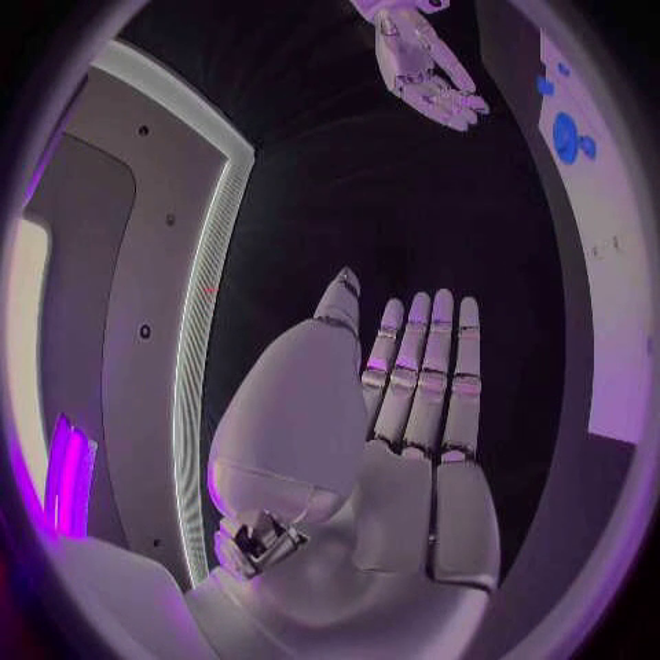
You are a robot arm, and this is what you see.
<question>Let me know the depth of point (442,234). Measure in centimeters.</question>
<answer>around 54 centimeters</answer>
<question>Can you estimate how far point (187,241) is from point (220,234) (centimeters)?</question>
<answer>around 23 centimeters</answer>
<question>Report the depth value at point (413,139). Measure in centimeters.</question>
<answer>around 65 centimeters</answer>
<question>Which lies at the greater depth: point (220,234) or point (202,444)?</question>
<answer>point (220,234)</answer>
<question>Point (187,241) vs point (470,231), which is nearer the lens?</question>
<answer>point (470,231)</answer>
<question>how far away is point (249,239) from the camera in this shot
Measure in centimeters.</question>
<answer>around 101 centimeters</answer>
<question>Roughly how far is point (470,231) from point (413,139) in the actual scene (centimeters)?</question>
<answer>around 49 centimeters</answer>
